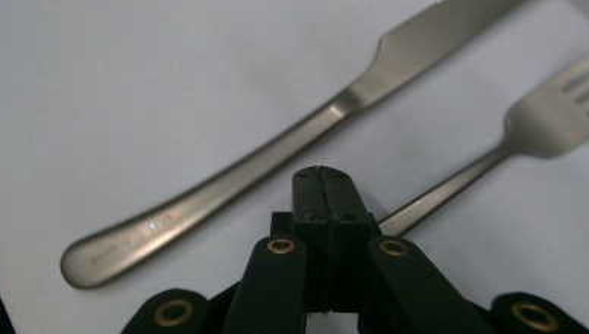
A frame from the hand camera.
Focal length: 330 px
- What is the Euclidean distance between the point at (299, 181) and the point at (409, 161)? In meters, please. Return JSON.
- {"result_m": 0.040}
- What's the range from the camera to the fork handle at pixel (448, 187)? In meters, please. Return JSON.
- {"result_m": 0.110}
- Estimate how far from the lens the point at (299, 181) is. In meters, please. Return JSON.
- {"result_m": 0.100}
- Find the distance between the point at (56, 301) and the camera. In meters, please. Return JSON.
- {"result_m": 0.105}
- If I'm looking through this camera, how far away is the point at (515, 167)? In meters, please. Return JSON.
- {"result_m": 0.112}
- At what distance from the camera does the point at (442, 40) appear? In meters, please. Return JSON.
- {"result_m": 0.123}
